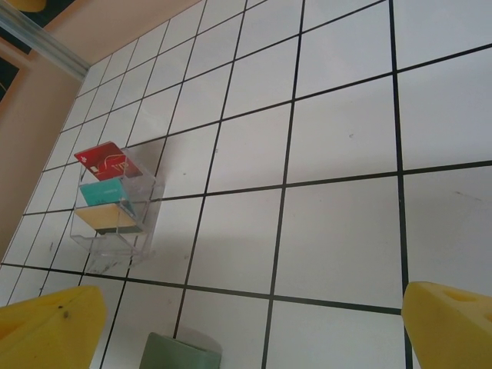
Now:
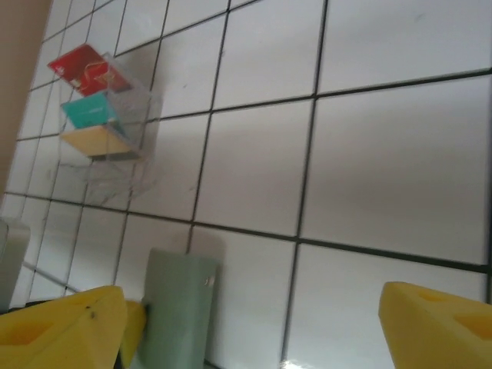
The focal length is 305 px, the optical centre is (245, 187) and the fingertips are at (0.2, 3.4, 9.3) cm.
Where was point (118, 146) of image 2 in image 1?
[126, 221]
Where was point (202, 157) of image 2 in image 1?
[196, 231]
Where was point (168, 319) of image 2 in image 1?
out of view
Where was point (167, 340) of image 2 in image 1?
out of view
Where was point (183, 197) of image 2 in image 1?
[178, 265]
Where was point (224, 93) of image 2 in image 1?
[216, 181]
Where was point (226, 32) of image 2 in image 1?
[219, 135]
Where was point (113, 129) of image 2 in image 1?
[123, 207]
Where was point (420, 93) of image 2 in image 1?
[355, 185]
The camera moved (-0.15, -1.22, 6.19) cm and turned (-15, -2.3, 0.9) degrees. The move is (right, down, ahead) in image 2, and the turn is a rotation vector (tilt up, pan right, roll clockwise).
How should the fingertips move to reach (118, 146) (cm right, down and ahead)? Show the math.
Same point in image 1: (126, 221)
Lens distortion: small
Without the rotation = (126, 221) rotated by (15, 2.3, -0.9) degrees = (139, 143)
Parallax in x = 139 - 118 = 21 px
Pixels from centre = 139 - 245 = -106 px
Depth = (focal length * move right - pixels from centre * move ahead) / parallax = (305 * (-0.15) - (-106) * 6.19) / 21 = (-45.75 - (-656.14)) / 21 = 610.39 / 21 = 29.1 cm
Right of the camera: about -12.2 cm
Down from the camera: about -4.0 cm
Offset = (right, down, depth) - fingertips = (-12.2, -4.0, 29.1) - (0.2, 3.4, 9.3) = (-12.4, -7.4, 19.8) cm
Is that point where the fingertips would close? no
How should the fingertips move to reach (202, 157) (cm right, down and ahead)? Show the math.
Same point in image 1: (196, 231)
Lens distortion: small
Without the rotation = (196, 231) rotated by (15, 2.3, -0.9) degrees = (209, 151)
Parallax in x = 209 - 202 = 7 px, too small to triangulate
Depth by eye: about 26.7 cm
Right of the camera = (x - centre x) * depth / focal length = (202 - 245) * 26.7 / 305 = -3.8 cm
Down from the camera = (y - centre y) * depth / focal length = (157 - 187) * 26.7 / 305 = -2.6 cm
Offset = (right, down, depth) - fingertips = (-3.8, -2.6, 26.7) - (0.2, 3.4, 9.3) = (-4.0, -6.0, 17.4) cm
Is that point where the fingertips would close? no
